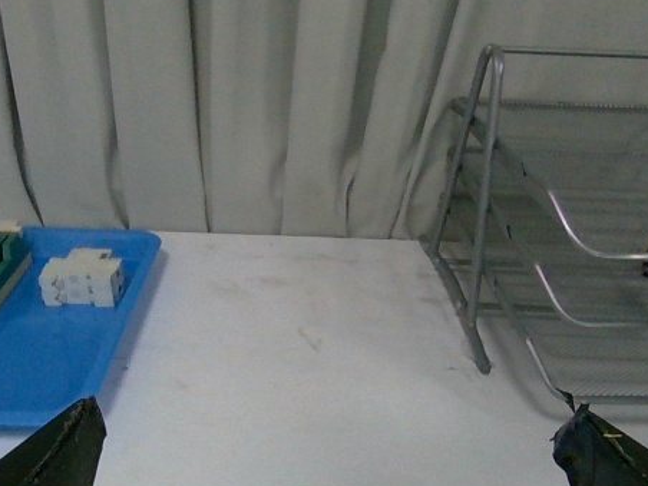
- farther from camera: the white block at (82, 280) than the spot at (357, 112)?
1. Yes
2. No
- 2.
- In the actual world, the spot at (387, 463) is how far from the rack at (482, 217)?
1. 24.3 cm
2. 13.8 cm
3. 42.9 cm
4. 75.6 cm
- 1.
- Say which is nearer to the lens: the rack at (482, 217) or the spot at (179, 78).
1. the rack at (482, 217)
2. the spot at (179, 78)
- 1.
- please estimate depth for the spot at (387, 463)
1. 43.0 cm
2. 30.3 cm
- 1.
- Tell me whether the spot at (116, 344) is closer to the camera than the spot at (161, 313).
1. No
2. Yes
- 2.
